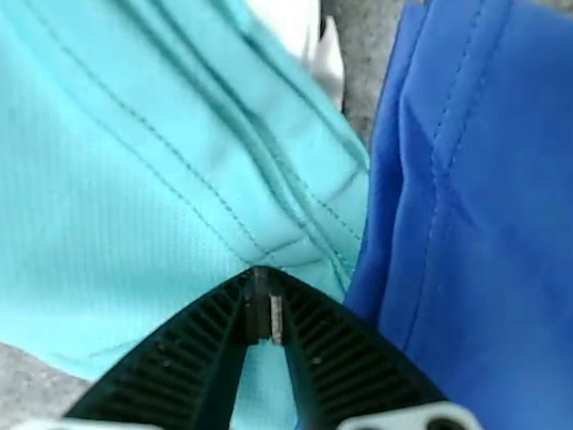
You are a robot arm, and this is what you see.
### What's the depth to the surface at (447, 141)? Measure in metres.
It's roughly 0.111 metres from the lens.

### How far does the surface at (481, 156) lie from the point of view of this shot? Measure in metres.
About 0.113 metres.

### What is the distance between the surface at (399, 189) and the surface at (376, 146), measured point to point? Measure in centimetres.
roughly 1.2 centimetres

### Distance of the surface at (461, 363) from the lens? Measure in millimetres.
127 millimetres from the camera.

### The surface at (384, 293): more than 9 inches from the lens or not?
No.

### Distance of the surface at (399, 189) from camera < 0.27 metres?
Yes.

